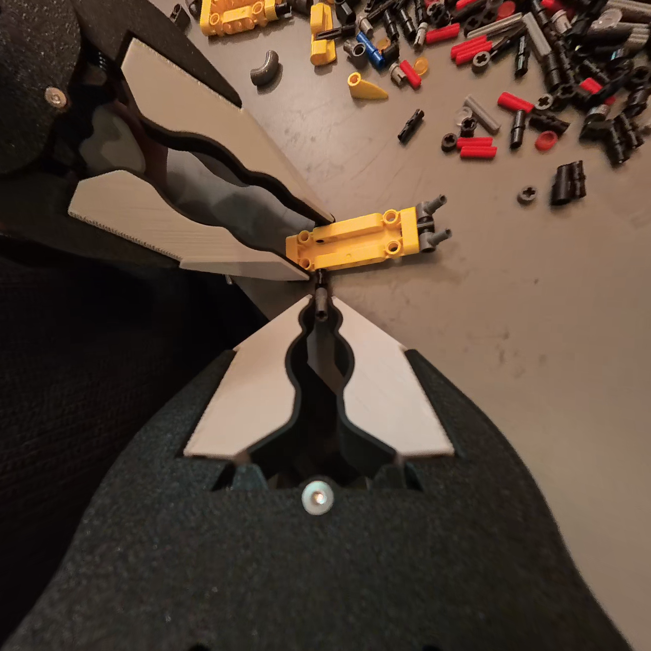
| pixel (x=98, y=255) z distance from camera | 10.8 cm. |
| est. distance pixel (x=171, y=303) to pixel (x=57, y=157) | 10.5 cm. |
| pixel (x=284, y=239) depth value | 16.8 cm. |
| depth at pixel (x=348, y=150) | 15.9 cm. |
